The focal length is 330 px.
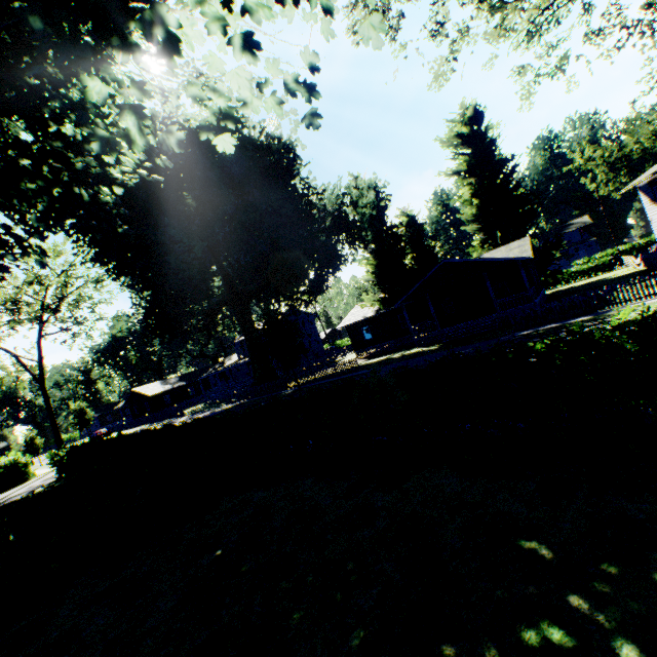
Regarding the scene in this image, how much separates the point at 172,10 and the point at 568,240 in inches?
3444

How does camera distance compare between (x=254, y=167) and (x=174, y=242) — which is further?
(x=174, y=242)

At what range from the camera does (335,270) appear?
1544 inches

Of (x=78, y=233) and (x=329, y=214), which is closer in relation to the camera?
(x=78, y=233)

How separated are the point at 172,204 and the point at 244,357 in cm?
3056

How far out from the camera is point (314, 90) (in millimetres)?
5996

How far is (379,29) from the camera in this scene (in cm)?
554

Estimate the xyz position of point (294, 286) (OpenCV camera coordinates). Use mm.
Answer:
(-3785, -4576, 36156)

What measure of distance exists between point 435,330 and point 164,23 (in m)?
30.5

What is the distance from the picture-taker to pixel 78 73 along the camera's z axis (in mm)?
7090

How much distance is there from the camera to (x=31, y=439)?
41500mm

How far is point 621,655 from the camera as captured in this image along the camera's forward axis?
2.91 m

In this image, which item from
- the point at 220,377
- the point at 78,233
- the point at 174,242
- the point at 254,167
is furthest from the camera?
the point at 220,377

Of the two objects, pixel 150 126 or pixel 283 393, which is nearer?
pixel 150 126

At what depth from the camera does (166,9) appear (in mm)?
4293

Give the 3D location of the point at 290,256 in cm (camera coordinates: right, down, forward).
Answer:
(-338, -635, 2884)

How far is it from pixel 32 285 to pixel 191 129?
2177 cm

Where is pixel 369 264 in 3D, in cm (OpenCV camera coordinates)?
(478, -757, 3875)

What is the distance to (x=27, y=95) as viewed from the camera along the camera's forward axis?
6.29 m

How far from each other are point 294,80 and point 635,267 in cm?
4470

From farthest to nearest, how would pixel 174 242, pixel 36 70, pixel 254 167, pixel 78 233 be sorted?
1. pixel 174 242
2. pixel 254 167
3. pixel 78 233
4. pixel 36 70

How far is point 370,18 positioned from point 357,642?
8.95 meters

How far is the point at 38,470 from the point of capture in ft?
125
